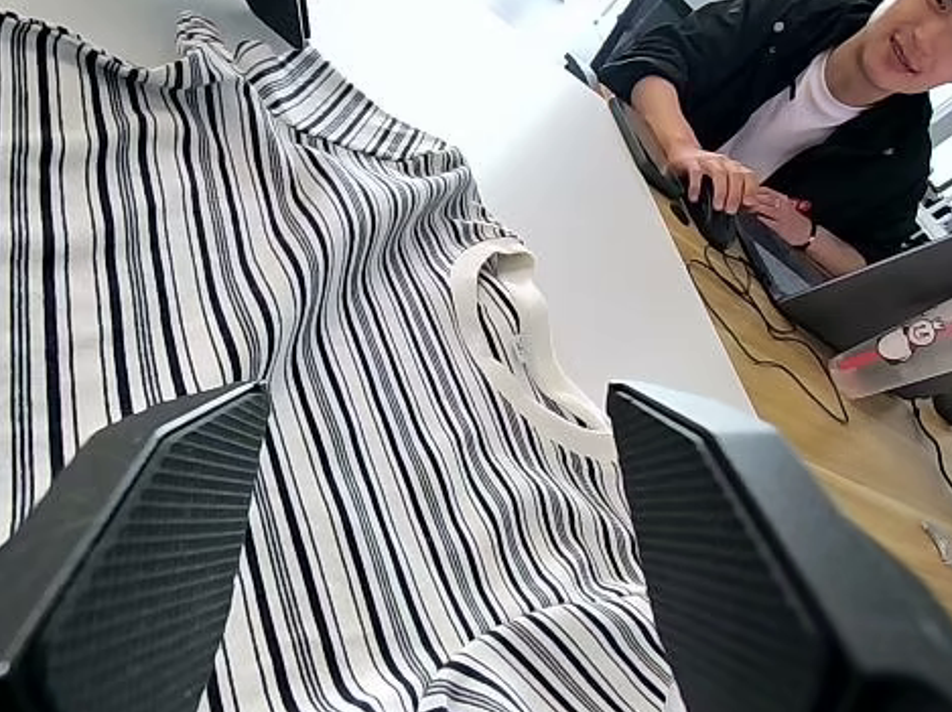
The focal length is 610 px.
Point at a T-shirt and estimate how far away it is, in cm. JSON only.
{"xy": [796, 120], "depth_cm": 88.6}
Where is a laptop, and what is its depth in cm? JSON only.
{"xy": [845, 309], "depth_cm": 72.3}
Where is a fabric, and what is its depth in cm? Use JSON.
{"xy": [65, 238], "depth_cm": 21.2}
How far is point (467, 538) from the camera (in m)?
0.242
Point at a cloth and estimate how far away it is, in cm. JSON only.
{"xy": [723, 51], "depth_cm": 89.8}
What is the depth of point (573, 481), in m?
0.301
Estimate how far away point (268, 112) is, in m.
0.316
